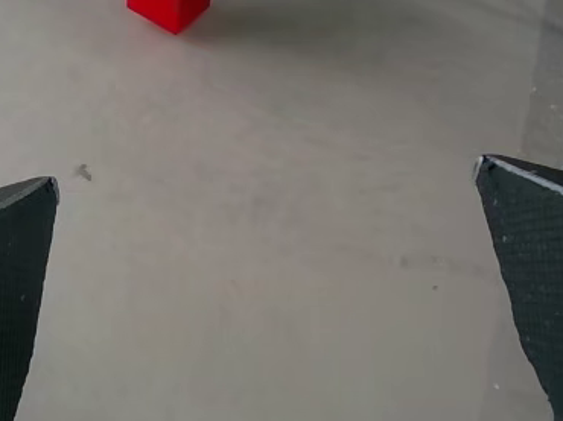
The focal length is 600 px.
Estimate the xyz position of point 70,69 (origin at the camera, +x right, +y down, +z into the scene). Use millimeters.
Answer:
(-93, -63, 254)

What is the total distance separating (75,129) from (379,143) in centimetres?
12.8

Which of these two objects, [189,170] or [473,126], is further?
[473,126]

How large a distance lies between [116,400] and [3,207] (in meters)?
0.113

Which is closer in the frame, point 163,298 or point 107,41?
point 163,298

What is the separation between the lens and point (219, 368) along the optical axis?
0.187 m

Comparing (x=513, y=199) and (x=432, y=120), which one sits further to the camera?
(x=432, y=120)

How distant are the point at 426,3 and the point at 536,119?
9.5 centimetres

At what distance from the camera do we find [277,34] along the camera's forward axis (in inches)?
11.68

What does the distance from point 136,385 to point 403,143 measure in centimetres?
15.3

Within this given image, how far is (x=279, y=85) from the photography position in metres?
0.273

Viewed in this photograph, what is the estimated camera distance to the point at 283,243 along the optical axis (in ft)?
0.724

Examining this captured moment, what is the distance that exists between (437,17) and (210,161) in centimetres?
17.4

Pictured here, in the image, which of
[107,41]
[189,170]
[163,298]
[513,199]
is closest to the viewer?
[513,199]

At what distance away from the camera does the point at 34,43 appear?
0.852 feet

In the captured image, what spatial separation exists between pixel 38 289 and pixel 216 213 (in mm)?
132

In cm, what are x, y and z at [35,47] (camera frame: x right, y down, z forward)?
(-11.1, -7.4, 25.8)

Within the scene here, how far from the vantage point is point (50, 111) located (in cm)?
23.7

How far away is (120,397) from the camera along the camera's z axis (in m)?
0.175

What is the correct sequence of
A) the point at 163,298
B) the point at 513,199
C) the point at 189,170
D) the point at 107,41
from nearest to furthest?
1. the point at 513,199
2. the point at 163,298
3. the point at 189,170
4. the point at 107,41

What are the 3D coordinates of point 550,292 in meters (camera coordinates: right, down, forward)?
(0.036, 0.011, 0.086)

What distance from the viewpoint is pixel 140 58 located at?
267mm

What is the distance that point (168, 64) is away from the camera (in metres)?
0.268
